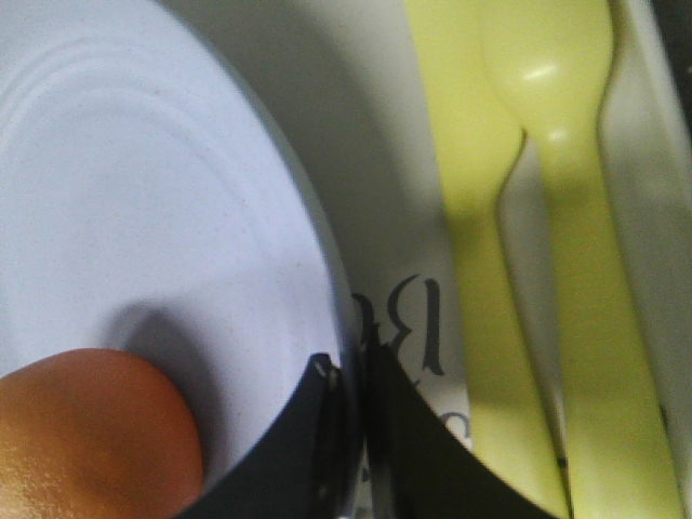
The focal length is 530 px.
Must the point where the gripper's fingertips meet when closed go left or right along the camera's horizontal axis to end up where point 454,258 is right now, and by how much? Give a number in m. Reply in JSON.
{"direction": "right", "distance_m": 0.026}

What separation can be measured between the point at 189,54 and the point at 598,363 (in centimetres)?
12.4

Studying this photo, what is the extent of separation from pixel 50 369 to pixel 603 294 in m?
0.146

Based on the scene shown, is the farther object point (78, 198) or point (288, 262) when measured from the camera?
point (78, 198)

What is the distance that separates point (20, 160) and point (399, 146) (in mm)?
145

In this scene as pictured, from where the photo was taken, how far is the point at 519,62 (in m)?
0.120

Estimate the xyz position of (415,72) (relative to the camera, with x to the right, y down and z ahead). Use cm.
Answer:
(1.9, -4.6, 14.0)

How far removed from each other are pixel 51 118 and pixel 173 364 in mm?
94

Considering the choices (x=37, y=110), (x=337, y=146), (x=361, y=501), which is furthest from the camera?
(x=37, y=110)

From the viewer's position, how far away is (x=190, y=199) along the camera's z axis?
0.157 meters

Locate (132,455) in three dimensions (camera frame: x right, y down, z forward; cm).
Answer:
(-5.6, 5.5, 14.2)

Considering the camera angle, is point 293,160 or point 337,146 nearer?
point 293,160

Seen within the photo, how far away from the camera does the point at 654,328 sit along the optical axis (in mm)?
115

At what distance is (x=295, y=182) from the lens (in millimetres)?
129

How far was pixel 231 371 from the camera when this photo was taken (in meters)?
0.158

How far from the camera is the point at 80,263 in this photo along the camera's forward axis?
0.193 meters

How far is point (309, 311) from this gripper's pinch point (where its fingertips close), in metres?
0.024

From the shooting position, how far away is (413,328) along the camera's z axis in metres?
0.149

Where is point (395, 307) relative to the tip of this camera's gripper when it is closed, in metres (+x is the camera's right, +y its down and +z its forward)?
(0.012, -0.015, 0.035)

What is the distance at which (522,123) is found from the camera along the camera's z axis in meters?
0.123

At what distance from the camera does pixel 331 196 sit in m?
0.160

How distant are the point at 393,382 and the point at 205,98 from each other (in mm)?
89

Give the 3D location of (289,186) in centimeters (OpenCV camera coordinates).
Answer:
(-1.3, -1.5, 12.9)

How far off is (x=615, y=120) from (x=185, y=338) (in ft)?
0.435

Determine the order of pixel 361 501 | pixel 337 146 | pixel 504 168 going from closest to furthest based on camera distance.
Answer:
pixel 361 501
pixel 504 168
pixel 337 146

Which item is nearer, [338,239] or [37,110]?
[338,239]

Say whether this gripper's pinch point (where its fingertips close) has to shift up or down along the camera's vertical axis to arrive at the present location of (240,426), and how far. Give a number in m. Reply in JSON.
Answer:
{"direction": "down", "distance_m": 0.021}
